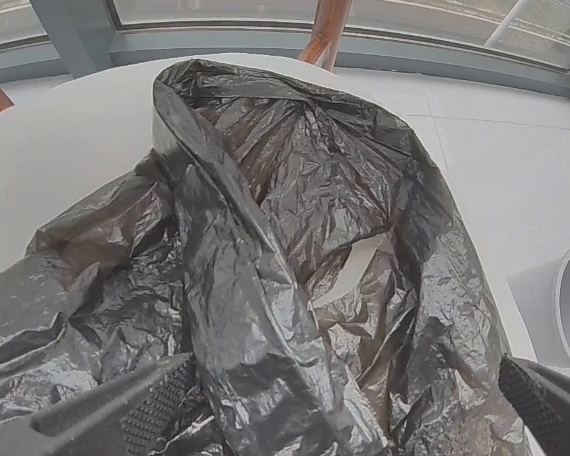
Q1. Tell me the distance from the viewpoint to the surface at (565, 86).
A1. 701 mm.

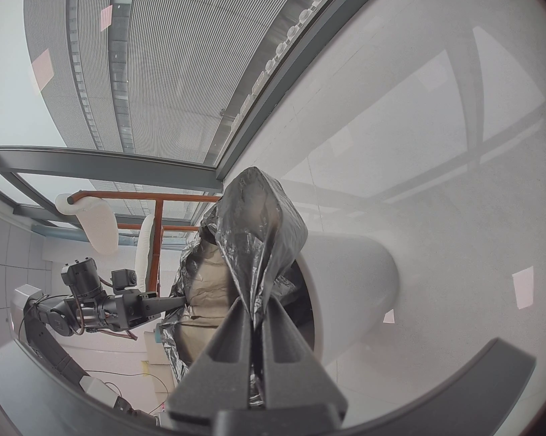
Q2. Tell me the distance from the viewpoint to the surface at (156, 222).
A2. 553 mm.

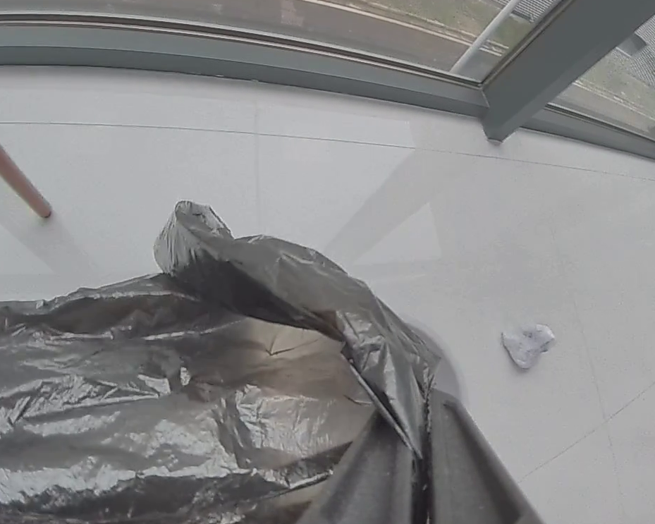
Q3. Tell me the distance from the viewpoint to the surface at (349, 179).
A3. 714 mm.

